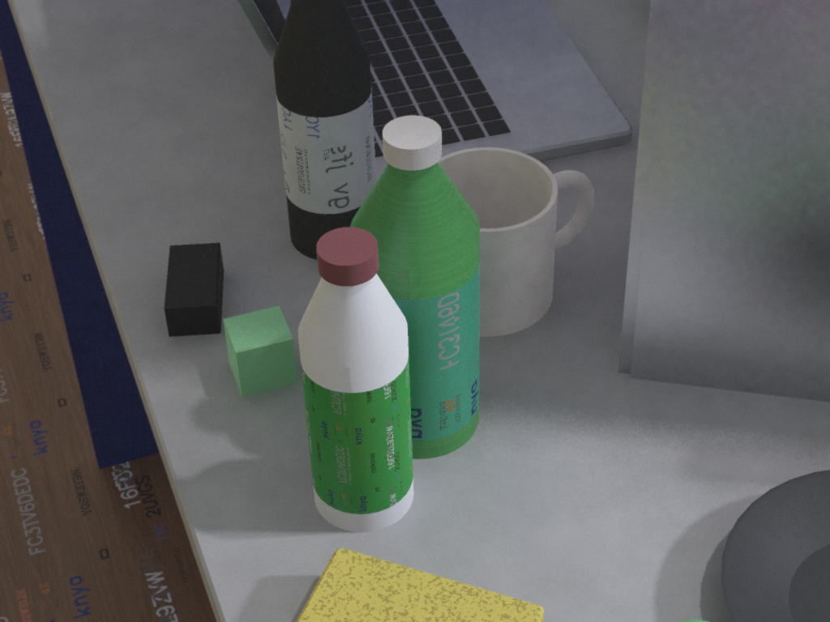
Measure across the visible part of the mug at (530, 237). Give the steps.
Real span ≈ 10.3 cm
Edge pixels: (509, 149), (547, 308)
Span in pixels = √((547 − 509)² + (308 − 149)²) = 163 px
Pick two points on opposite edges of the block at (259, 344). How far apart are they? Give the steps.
Real span ≈ 4.8 cm
Edge pixels: (252, 312), (270, 390)
Span in pixels = √((270 − 252)² + (390 − 312)²) = 80 px
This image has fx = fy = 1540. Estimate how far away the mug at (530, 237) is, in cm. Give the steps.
Distance from the camera = focal length × real span ÷ span in pixels = 1540 × 10.3 ÷ 163 = 97.3 cm
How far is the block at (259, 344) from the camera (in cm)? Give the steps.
Distance from the camera = focal length × real span ÷ span in pixels = 1540 × 4.8 ÷ 80 = 92.4 cm
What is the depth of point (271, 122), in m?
1.147
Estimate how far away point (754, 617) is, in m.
0.778
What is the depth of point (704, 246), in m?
0.856
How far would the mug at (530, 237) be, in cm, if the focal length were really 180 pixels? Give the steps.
Distance from the camera = focal length × real span ÷ span in pixels = 180 × 10.3 ÷ 163 = 11.4 cm
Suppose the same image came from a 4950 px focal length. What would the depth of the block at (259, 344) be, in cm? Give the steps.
Distance from the camera = focal length × real span ÷ span in pixels = 4950 × 4.8 ÷ 80 = 297.0 cm
